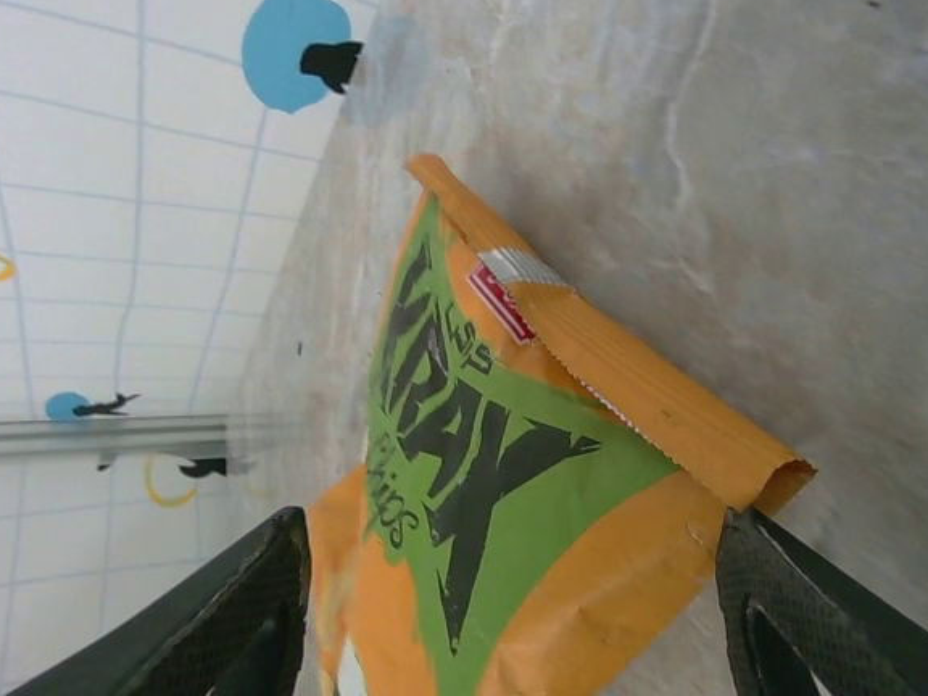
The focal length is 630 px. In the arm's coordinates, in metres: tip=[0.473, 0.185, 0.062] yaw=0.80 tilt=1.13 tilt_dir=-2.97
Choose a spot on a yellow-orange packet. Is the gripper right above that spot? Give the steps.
Yellow-orange packet: at (513, 543)
Going straight down, the gripper lands at: (624, 524)
Error right in the image ~ -0.023 m
Error up in the image ~ -0.007 m
Image right, in the arm's axes = (cos(yaw), sin(yaw)) = (cos(0.80), sin(0.80)) = (0.697, 0.717)
Image up, in the arm's axes = (-sin(yaw), cos(yaw)) = (-0.717, 0.697)
Move = error right * image right + error up * image up = -0.023 * (0.697, 0.717) + (-0.007) * (-0.717, 0.697) = (-0.011, -0.021) m
Goal = tip + move = (0.473, 0.185) + (-0.011, -0.021) = (0.462, 0.164) m
Length of the move = sqrt((-0.011)**2 + (-0.021)**2) = 0.024 m
Lined up (within 0.02 m)? 0.024 >= 0.02, so no
